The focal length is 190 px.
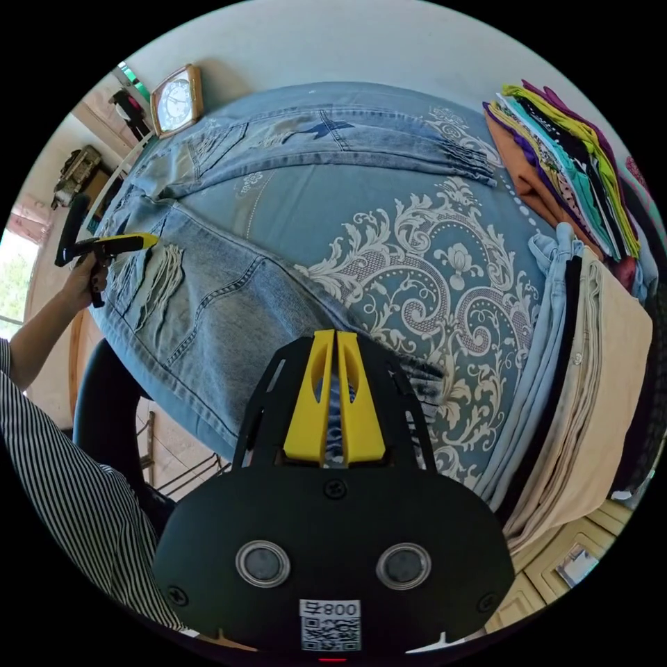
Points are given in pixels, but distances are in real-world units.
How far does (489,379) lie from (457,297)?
10.5 centimetres

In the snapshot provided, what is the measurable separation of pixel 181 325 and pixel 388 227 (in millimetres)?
314

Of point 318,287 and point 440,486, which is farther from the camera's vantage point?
point 318,287

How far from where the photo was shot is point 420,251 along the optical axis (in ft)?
0.693

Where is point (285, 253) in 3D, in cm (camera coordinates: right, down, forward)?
(-6.6, -11.0, 23.2)

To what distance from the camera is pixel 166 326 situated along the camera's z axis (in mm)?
231

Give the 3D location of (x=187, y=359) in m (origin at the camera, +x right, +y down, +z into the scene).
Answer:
(-0.204, 0.028, 0.220)

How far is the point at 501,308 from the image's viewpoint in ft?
0.629

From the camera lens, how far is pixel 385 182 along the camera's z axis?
0.746 ft

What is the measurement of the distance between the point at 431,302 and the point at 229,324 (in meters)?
0.235

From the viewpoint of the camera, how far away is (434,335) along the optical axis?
0.656 feet

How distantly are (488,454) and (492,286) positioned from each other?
0.699 feet

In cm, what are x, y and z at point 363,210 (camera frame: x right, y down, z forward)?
(3.6, -17.1, 22.6)

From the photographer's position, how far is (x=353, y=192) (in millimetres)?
232

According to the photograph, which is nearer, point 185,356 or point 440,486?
point 440,486

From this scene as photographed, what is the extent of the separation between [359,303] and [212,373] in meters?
0.189

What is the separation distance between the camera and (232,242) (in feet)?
0.782

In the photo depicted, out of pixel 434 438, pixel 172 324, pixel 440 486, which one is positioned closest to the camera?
pixel 440 486

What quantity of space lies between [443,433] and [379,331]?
0.138m

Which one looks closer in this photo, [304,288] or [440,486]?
[440,486]

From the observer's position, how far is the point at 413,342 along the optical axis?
20.2 centimetres

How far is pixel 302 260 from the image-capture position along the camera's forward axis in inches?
8.97

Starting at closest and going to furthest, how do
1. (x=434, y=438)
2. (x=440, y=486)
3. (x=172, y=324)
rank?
(x=440, y=486) < (x=434, y=438) < (x=172, y=324)
